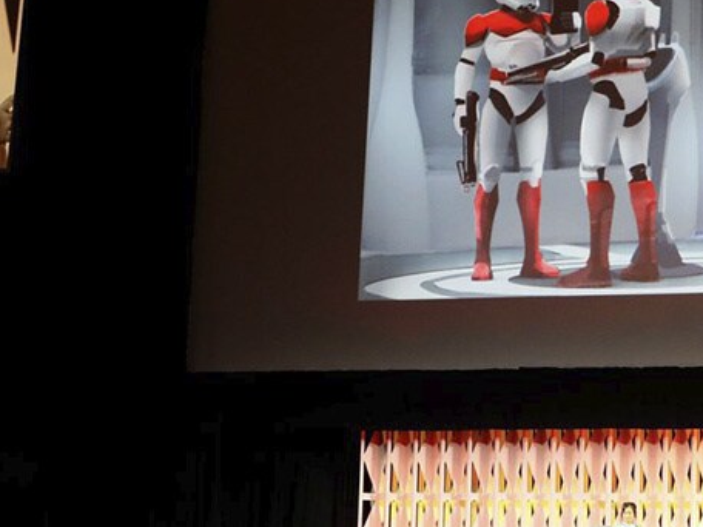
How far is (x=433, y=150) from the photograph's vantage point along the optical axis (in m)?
10.9

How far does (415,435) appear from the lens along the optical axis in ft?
40.1

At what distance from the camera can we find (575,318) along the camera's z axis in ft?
34.3

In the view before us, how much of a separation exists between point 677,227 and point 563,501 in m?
2.51

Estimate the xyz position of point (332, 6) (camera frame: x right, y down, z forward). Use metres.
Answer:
(-0.12, -1.74, 11.36)

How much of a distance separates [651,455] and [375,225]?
2.65 m

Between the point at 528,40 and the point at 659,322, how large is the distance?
2045 millimetres

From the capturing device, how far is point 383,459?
1226 centimetres

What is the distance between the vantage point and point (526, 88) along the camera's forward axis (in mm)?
10781

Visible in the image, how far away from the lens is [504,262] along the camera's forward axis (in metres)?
10.6

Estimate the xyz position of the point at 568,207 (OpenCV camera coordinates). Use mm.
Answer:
(1376, -359, 10497)

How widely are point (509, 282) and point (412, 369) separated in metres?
0.85

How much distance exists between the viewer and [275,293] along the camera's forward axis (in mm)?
11167

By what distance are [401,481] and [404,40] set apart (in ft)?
10.7

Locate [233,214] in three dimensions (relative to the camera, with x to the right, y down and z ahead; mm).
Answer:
(-788, -327, 11390)

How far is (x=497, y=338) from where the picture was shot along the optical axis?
34.8 feet

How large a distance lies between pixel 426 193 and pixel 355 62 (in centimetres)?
107

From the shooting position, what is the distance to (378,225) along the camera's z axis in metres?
11.0
